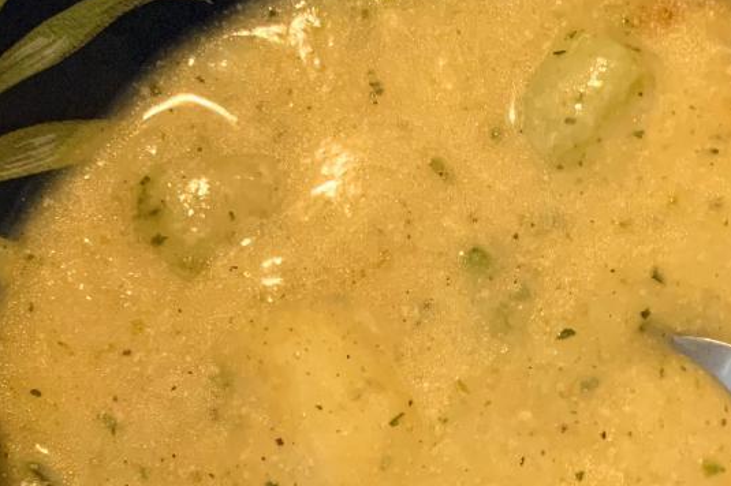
Range to the potato piece seen at (x=201, y=205), in cm? Format: JSON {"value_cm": 25.8}
Using depth, how far is the potato piece seen at (x=201, y=205) from the surface at (x=105, y=59), in cm? Format: JSON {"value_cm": 2.6}
Tell me the distance from the viewpoint to the surface at (x=500, y=154). I need it in cm. Format: JSON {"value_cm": 25.8}
Please determine how far apart the surface at (x=500, y=154) and the surface at (x=226, y=280) are. I need it in cm. Format: JSON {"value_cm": 4.7}
Depth of the surface at (x=49, y=7) from the viewer, in cm? Format: JSON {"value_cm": 24.7}
Tell me the distance from the viewpoint to the surface at (x=105, y=59). I need it in cm. Format: JSON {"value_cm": 25.6}
What's the camera's distance to the surface at (x=226, y=280), in cm? Format: JSON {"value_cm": 25.8}
